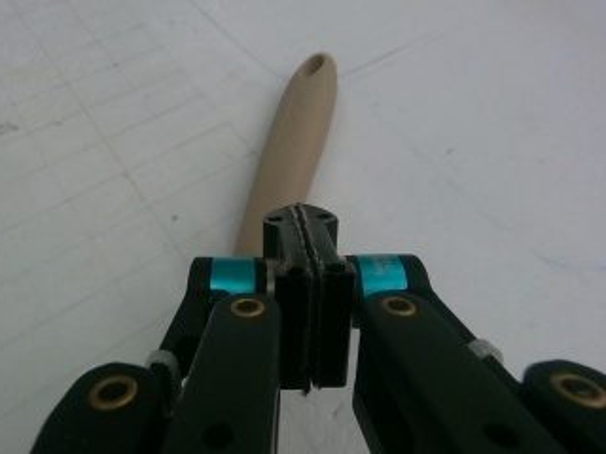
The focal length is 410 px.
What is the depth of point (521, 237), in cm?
15.6
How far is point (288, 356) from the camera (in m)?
0.077
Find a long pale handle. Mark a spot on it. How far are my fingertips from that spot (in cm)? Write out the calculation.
Where the fingertips would meet: at (286, 250), depth ≈ 11.2 cm
Long pale handle: at (302, 120), depth ≈ 16.4 cm
Ahead = object depth - fingertip depth = 16.4 - 11.2 = 5.2 cm
Right of the fingertips ≈ 1.1 cm
Down from the fingertips ≈ -4.9 cm
Straight-line distance = sqrt(ahead^2 + right^2 + down^2) = sqrt(5.2^2 + 1.1^2 + (-4.9)^2) = 7.2 cm
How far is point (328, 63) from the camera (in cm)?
17.7
